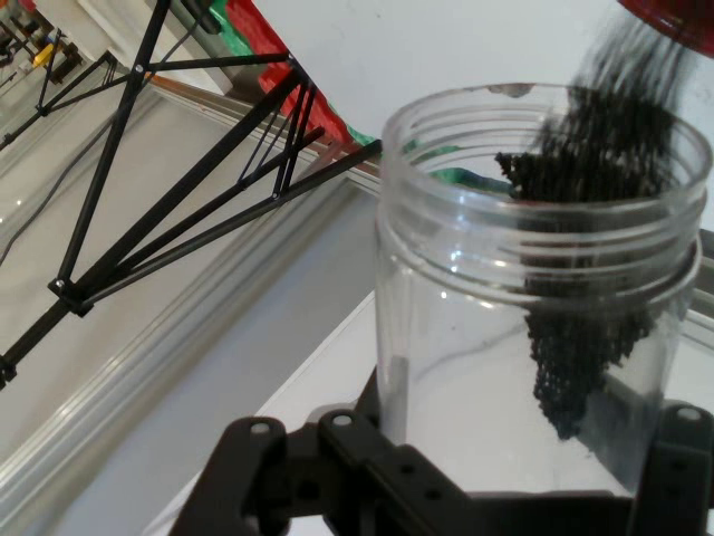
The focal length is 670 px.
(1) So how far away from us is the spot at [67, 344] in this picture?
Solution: 58.3 inches
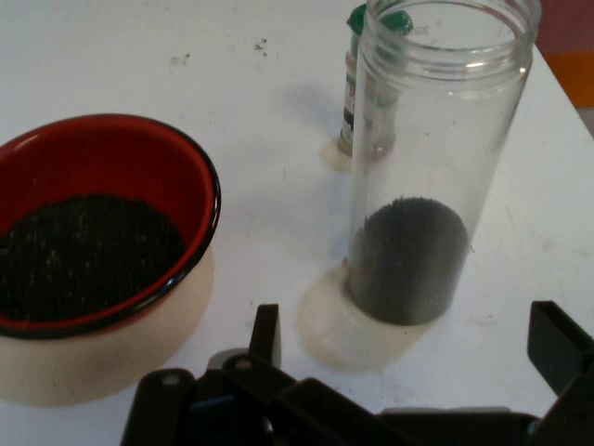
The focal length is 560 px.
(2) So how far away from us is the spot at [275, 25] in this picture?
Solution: 20.5 inches
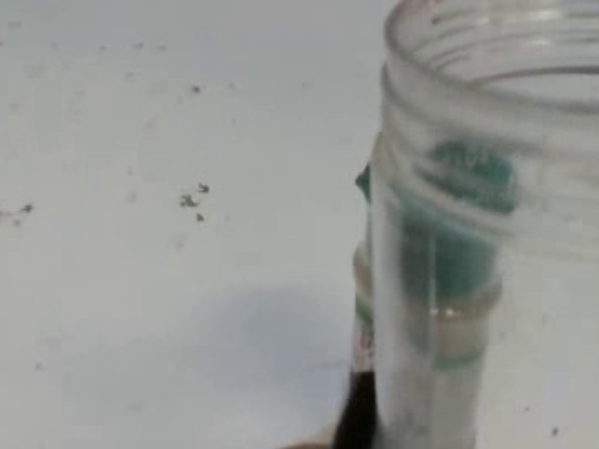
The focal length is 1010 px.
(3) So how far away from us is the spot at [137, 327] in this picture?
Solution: 13.8 inches
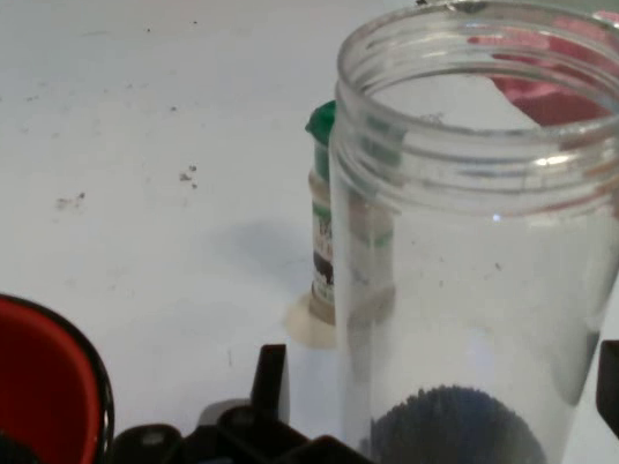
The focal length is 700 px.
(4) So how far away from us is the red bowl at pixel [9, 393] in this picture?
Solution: 10.9 inches
